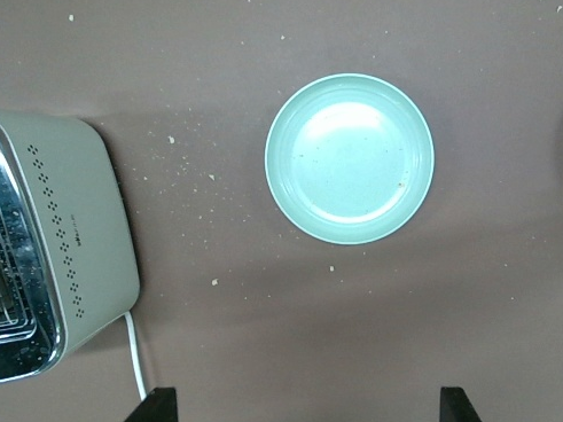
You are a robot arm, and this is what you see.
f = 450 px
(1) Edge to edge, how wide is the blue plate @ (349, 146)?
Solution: 19.9 centimeters
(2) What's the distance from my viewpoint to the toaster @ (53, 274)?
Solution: 39.4 centimeters
